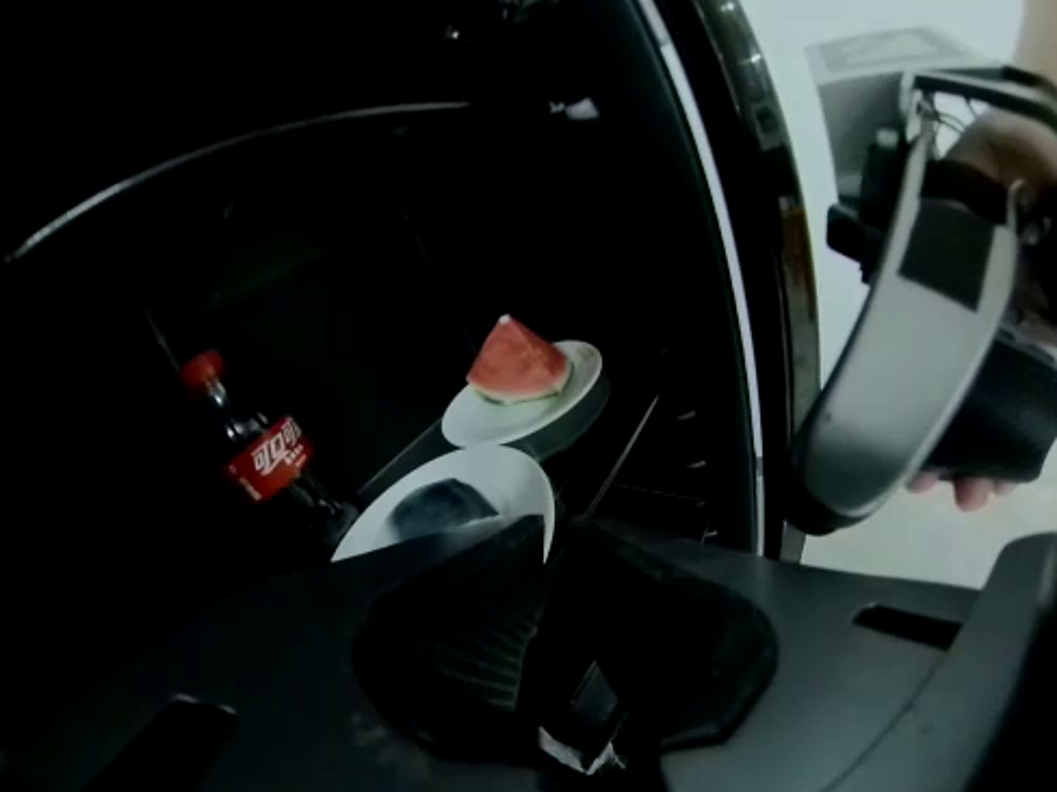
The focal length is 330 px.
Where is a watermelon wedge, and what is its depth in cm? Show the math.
Location: (516, 364)
Endpoints: (500, 402), (540, 335)
Span in pixels = √((540 − 500)² + (402 − 335)²) = 78 px
Physical span ≈ 6.4 cm
Depth = focal length × physical span ÷ span in pixels = 330 × 6.4 ÷ 78 = 27.1 cm
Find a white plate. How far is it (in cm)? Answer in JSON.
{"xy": [445, 511], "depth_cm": 16.1}
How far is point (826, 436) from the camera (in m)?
0.055
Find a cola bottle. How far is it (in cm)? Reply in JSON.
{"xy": [256, 451], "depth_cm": 14.2}
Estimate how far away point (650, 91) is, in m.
0.167
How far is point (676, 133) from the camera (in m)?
0.178
